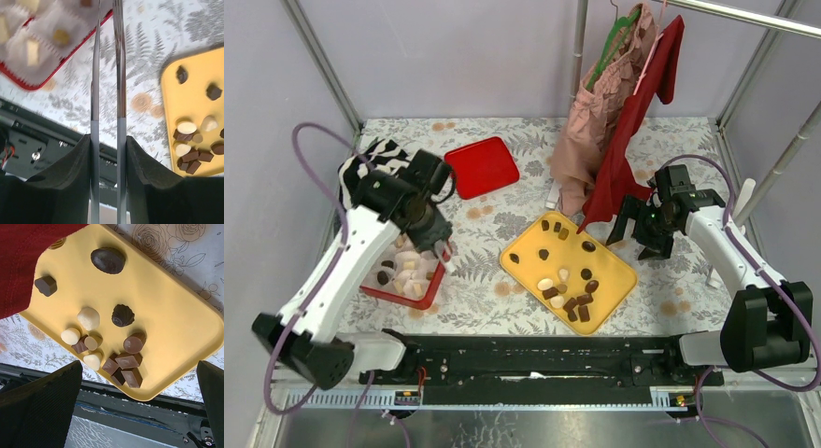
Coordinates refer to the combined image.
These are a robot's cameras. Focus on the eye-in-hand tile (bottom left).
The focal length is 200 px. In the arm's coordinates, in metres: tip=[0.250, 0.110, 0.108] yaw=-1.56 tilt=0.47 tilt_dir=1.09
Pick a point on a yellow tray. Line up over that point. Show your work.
Yellow tray: at (175, 312)
Spot straight below the gripper: (179, 303)
Error right in the image ≈ -0.003 m
Error up in the image ≈ -0.014 m
Image right, in the arm's axes = (cos(yaw), sin(yaw)) = (cos(-1.56), sin(-1.56)) = (0.011, -1.000)
Image up, in the arm's axes = (-sin(yaw), cos(yaw)) = (1.000, 0.011)
Move = error right * image right + error up * image up = -0.003 * (0.011, -1.000) + (-0.014) * (1.000, 0.011) = (-0.014, 0.003) m
New position = tip + move = (0.250, 0.110) + (-0.014, 0.003) = (0.236, 0.113) m
Distance to move = sqrt((-0.014)^2 + 0.003^2) = 0.014 m
Lined up to begin with (within 0.02 m)? 0.014 < 0.02, so yes
